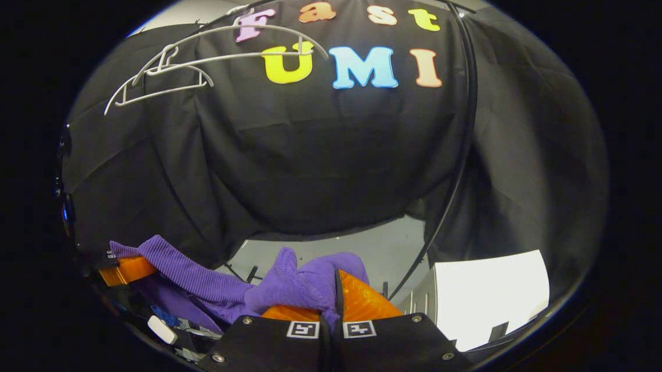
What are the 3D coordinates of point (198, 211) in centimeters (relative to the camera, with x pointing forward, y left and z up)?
(107.5, 94.5, -20.8)

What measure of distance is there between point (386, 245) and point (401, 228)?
239 mm

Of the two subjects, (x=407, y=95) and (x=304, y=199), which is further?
(x=304, y=199)

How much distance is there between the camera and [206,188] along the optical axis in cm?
115.0

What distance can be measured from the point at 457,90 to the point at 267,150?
4.180 ft

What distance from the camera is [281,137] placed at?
3.409 ft

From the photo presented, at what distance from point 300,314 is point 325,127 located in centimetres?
103.7

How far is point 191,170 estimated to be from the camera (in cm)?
104.3

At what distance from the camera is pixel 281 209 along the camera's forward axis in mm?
1311

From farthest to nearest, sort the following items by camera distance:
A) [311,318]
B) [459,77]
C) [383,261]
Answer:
[383,261] → [459,77] → [311,318]

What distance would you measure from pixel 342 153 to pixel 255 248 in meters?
0.99

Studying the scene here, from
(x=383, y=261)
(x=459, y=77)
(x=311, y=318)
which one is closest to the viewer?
(x=311, y=318)

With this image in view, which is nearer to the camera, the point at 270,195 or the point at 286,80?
the point at 286,80

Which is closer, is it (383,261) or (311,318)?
(311,318)

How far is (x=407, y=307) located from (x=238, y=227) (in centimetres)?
134.6

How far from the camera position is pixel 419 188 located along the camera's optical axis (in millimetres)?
1280

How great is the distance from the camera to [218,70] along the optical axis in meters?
0.78

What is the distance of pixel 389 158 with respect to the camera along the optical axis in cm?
112.5

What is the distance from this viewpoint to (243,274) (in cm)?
102.0

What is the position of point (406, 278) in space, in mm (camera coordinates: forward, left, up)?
(547, -268, -373)

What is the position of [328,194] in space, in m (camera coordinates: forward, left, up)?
(1.271, 0.020, -0.070)

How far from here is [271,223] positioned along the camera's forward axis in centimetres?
137.9

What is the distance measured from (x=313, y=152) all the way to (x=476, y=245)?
3.734 feet
